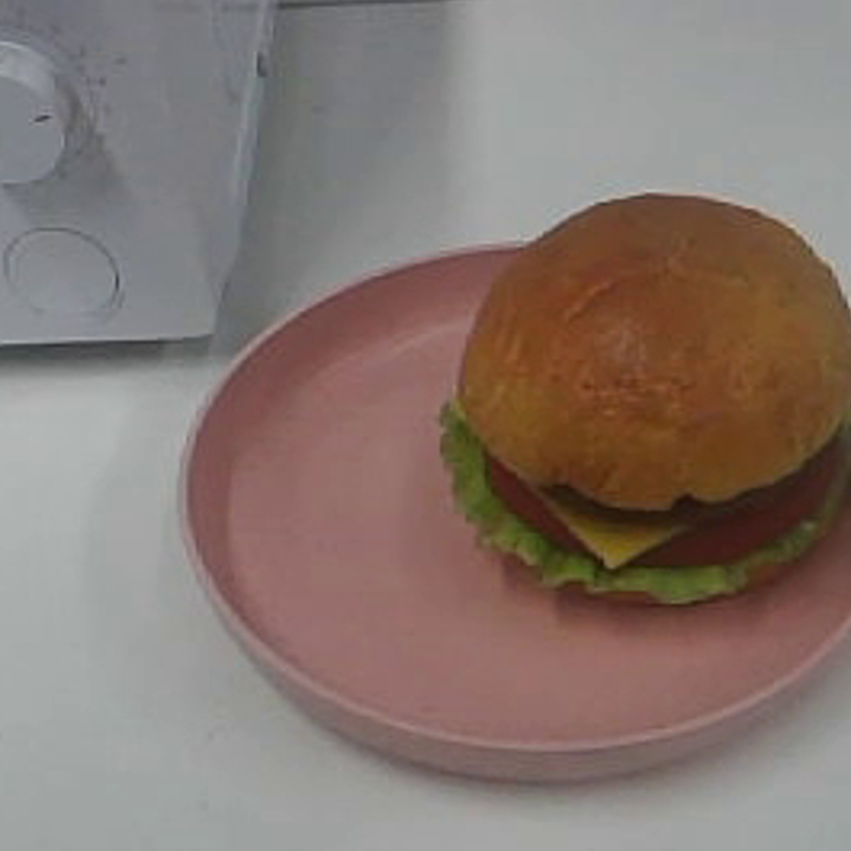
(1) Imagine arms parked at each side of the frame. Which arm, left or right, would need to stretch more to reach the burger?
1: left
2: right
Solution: 1
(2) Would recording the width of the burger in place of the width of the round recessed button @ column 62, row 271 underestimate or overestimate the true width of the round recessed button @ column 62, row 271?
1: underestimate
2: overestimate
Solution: 2
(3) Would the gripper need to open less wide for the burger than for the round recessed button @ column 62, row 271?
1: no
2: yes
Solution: 1
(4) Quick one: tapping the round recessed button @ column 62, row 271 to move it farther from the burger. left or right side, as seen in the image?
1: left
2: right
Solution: 2
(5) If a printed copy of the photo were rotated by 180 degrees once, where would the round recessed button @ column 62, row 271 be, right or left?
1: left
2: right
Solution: 2
